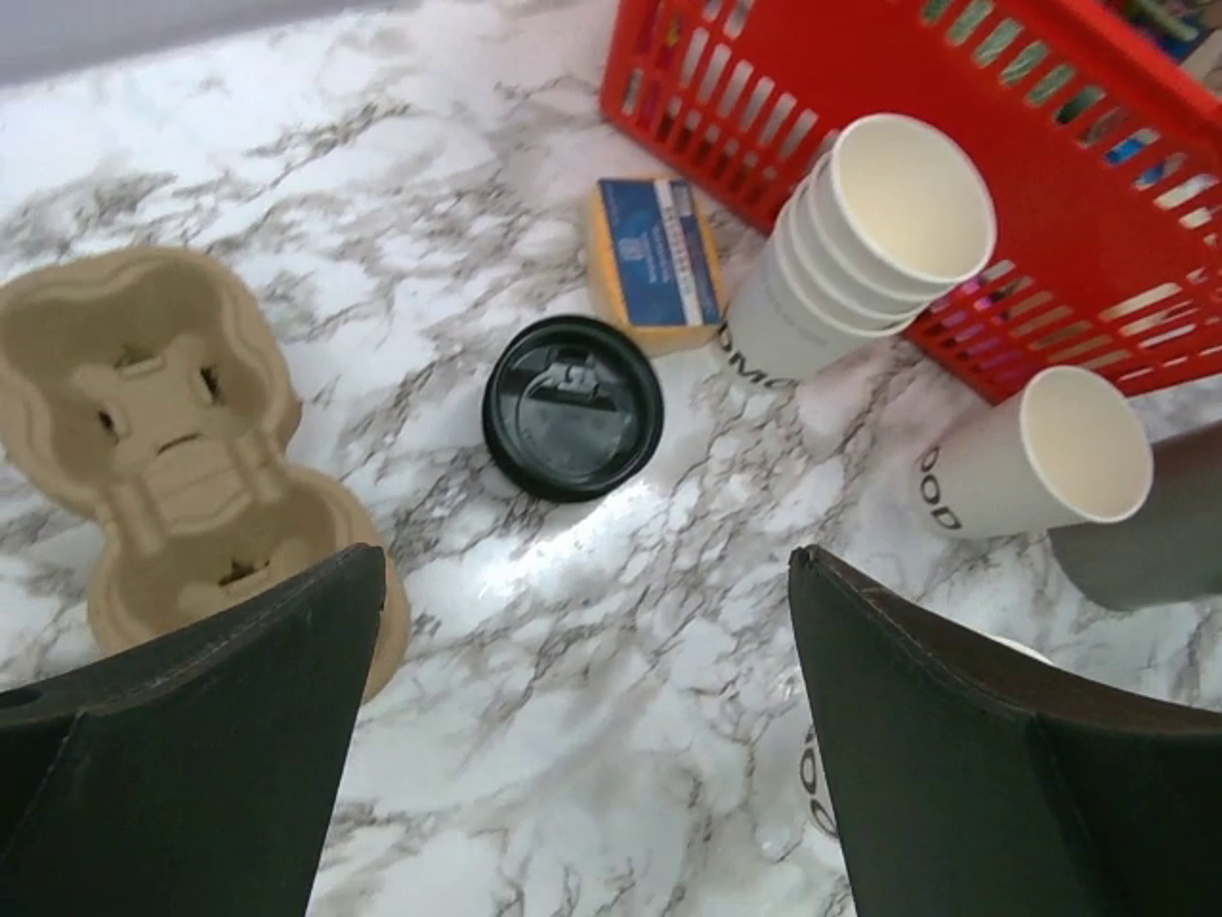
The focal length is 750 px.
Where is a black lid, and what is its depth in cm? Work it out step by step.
Pixel: (575, 392)
Edges: (506, 474), (635, 346)
Span in pixels = √((635 - 506)² + (474 - 346)²) = 182 px
Physical span ≈ 9.7 cm
Depth = focal length × physical span / span in pixels = 750 × 9.7 / 182 = 40.0 cm
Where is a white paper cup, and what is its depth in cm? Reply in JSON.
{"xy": [1058, 457], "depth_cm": 44.7}
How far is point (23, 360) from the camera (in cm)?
29.7
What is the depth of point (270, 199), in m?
0.416
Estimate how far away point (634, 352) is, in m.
0.397
